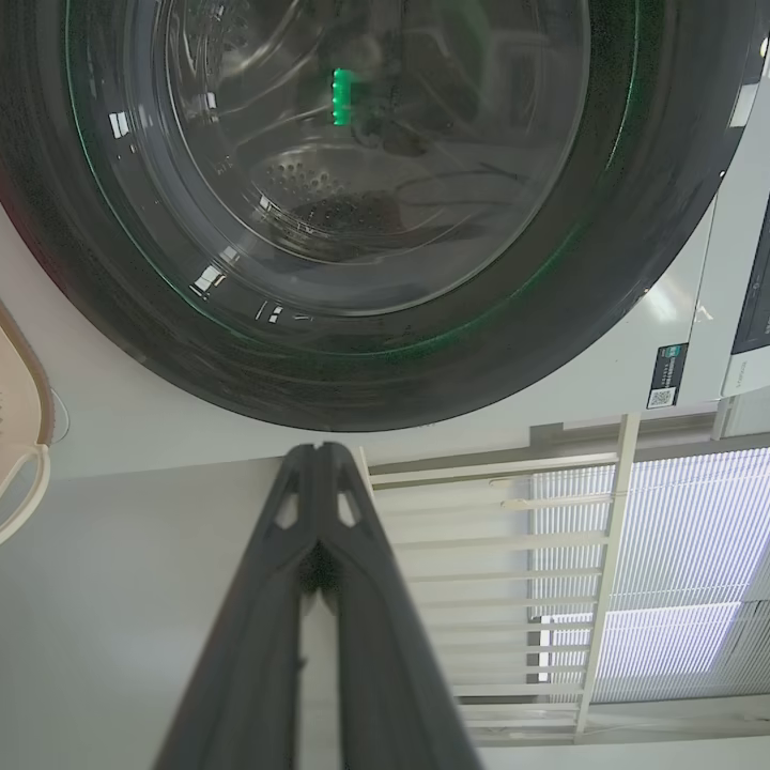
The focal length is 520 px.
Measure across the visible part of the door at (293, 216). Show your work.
Real span ≈ 46.4 cm
Edges: (10, 216), (702, 216)
Apparent span = 702 - 10 = 692 px
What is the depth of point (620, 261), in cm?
34.9
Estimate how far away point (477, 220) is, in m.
0.394
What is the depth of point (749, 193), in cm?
36.6
